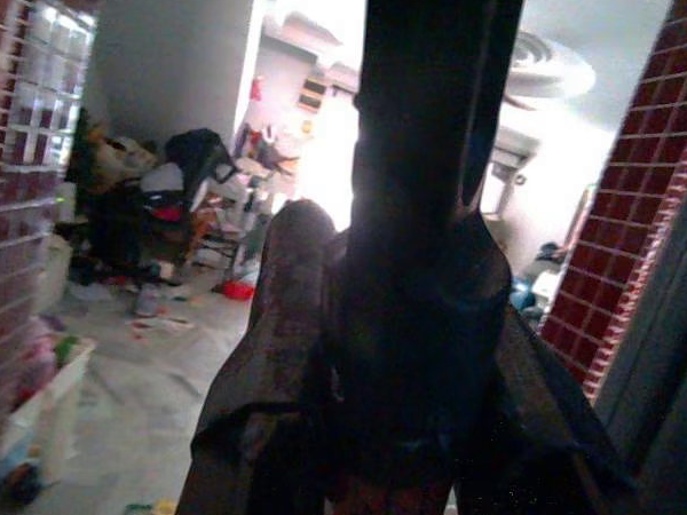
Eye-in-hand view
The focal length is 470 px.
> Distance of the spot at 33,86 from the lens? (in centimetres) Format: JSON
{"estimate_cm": 57.9}
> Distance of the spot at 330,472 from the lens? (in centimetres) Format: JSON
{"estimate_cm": 6.6}
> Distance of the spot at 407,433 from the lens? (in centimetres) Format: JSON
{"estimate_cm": 6.0}
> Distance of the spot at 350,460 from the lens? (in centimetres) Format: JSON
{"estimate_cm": 6.5}
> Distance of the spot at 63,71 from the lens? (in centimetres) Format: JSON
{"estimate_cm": 64.3}
